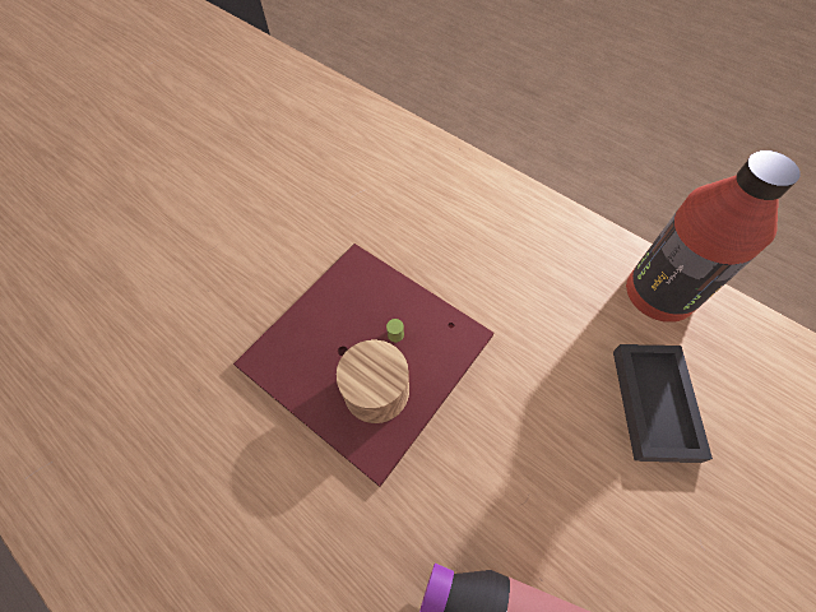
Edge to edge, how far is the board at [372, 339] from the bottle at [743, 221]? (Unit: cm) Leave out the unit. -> 13.3
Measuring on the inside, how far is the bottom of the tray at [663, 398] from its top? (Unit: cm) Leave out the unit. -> 0.9
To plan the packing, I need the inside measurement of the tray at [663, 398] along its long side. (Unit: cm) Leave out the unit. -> 7.6
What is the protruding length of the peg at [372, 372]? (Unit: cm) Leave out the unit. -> 4.1
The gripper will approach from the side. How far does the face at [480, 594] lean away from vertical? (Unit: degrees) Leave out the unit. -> 55
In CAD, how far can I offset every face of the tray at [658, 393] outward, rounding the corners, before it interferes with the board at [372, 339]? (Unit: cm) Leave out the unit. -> 10.3
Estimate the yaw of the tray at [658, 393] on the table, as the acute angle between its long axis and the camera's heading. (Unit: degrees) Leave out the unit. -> 4
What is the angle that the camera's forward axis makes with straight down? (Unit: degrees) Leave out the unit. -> 29
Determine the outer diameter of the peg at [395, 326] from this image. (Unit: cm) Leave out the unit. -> 1.4
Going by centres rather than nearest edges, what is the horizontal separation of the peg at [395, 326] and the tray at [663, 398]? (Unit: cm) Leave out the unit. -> 21.8
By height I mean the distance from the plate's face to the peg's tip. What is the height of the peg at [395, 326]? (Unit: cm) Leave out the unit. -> 1.6
